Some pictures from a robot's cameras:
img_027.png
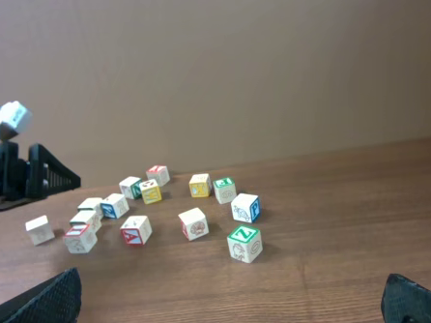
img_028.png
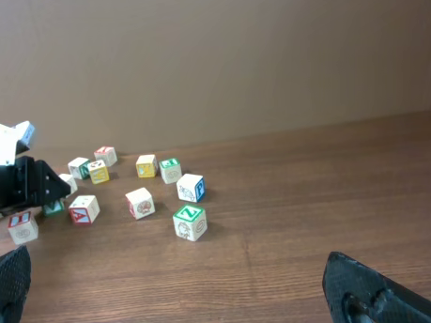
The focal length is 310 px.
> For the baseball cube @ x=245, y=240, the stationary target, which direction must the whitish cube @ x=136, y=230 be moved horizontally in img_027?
Right
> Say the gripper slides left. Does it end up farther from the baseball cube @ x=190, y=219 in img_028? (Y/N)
Y
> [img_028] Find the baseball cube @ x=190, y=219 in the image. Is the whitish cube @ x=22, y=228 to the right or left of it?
Left
